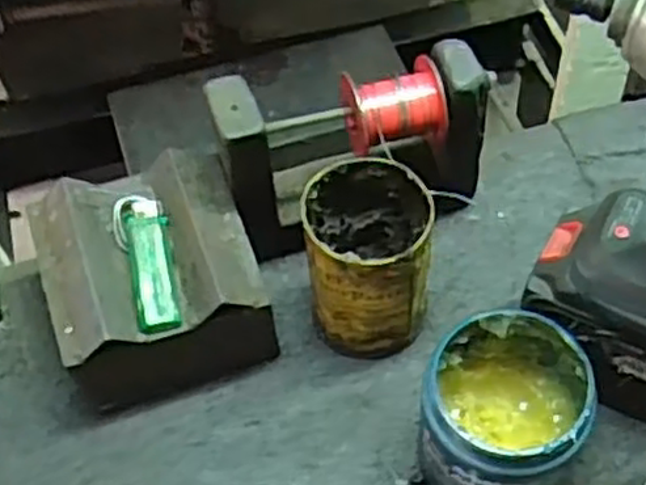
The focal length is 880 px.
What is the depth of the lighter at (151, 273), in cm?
50.6
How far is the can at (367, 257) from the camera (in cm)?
54.0
